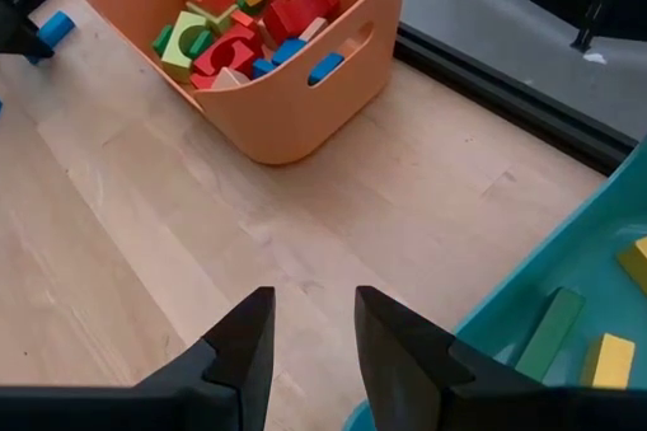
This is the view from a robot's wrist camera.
how much further forward from the fingertips to the teal bin at (631, 210)
Answer: That'd be 142 millimeters.
Side of the teal bin at (631, 210) with respect to the end effector: left or right?
Answer: Going by the photo, right.
